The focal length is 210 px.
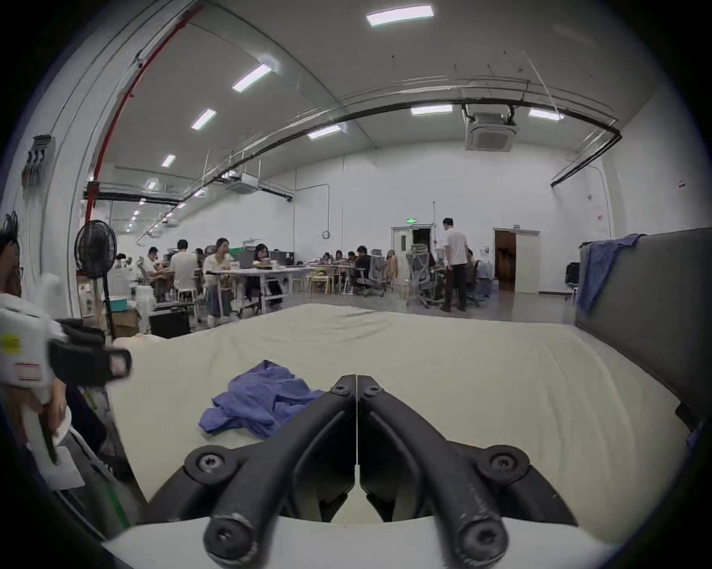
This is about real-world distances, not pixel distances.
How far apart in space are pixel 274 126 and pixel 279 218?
476.6cm

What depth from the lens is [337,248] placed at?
8.17 m

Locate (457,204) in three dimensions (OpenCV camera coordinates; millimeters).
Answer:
(3369, -2659, 6139)

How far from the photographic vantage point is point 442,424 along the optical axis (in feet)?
1.18

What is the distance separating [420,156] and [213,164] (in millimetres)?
8252

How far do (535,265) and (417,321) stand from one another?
6.84 meters

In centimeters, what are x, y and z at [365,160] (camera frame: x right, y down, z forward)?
(38.3, -482.7, 729.5)

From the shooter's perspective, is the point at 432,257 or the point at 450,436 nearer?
the point at 450,436

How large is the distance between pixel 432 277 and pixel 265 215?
9.03 meters

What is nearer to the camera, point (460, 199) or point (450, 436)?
point (450, 436)

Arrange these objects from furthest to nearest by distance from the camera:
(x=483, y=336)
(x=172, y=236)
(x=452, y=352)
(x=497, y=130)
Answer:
(x=172, y=236), (x=497, y=130), (x=483, y=336), (x=452, y=352)

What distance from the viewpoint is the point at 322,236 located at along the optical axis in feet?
27.62

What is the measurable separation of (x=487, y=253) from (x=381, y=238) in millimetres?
3706

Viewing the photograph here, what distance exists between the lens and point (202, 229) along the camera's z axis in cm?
866.3

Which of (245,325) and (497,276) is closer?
(245,325)

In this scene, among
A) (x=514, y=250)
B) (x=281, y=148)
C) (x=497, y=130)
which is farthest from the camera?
(x=281, y=148)

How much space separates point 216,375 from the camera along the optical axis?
50.8 centimetres

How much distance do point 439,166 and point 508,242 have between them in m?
3.49

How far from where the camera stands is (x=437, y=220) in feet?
21.34

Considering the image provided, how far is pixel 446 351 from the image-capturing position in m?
0.74

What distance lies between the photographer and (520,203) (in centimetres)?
517.5

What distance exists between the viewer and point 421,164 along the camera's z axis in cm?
645.1

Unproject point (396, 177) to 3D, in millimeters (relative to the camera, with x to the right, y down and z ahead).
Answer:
(1467, -3878, 6898)
